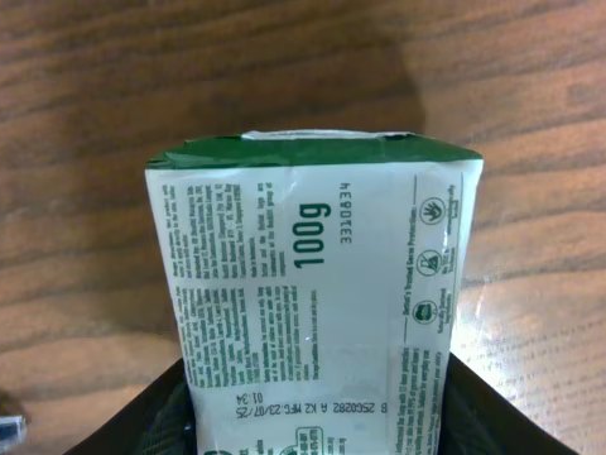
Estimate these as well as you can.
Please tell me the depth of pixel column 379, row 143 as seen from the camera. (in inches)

2.8

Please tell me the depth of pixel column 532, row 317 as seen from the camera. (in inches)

4.2

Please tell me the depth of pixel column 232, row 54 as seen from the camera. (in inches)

3.4

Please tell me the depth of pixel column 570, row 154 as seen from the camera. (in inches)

3.7

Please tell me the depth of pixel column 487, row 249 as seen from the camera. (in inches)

3.9

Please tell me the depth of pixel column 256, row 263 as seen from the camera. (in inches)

2.6

